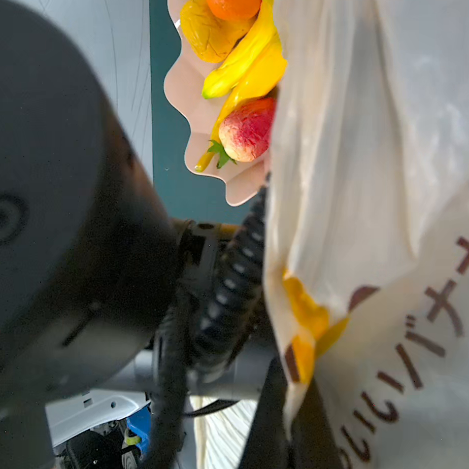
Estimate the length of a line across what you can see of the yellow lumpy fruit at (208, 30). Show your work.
True size ≈ 6.3 cm
Edges: (179, 16), (234, 44)
Size in the image = √((234 − 179)² + (44 − 16)²) = 62 px
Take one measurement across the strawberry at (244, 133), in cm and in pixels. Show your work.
True size ≈ 6.5 cm
Edges: (240, 162), (250, 100)
Size in the image = √((250 − 240)² + (162 − 100)²) = 63 px
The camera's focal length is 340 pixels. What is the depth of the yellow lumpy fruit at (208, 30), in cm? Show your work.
Distance = focal length × true size ÷ size in the image = 340 × 6.3 ÷ 62 = 34.5 cm
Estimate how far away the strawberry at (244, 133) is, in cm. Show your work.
Distance = focal length × true size ÷ size in the image = 340 × 6.5 ÷ 63 = 35.1 cm
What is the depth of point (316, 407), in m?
0.074
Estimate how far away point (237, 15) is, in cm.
35.4
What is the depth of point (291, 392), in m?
0.076
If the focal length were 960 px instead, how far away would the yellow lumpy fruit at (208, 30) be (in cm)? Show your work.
Distance = focal length × true size ÷ size in the image = 960 × 6.3 ÷ 62 = 97.5 cm
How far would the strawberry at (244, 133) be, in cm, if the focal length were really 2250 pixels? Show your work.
Distance = focal length × true size ÷ size in the image = 2250 × 6.5 ÷ 63 = 232.1 cm
